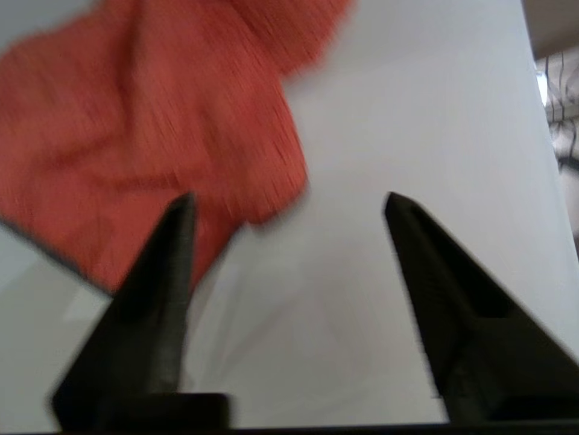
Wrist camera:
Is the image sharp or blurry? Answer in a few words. Blurry and soft.
Compute the depth of point (144, 228) in camera coordinates. Measure in cm. 17.5 cm
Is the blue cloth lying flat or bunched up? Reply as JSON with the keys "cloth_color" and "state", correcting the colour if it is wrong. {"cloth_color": "red", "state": "bunched up"}
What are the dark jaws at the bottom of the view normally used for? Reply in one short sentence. They are used to grip and pick up objects.
